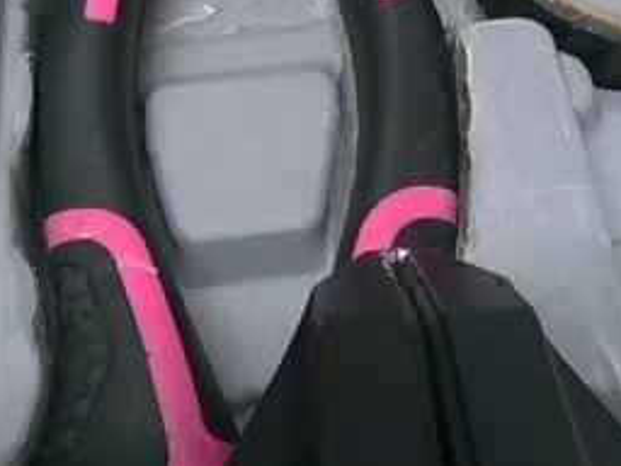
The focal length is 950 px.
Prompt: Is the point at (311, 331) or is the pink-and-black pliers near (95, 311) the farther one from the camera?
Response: The pink-and-black pliers near (95, 311), I'd say.

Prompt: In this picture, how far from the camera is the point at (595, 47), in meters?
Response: It's 0.129 m away.

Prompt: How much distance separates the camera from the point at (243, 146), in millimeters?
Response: It's 131 mm away.

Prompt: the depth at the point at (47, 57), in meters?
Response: That's 0.128 m.

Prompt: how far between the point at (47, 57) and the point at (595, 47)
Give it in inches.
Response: 2.9 in

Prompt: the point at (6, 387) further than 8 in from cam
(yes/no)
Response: No

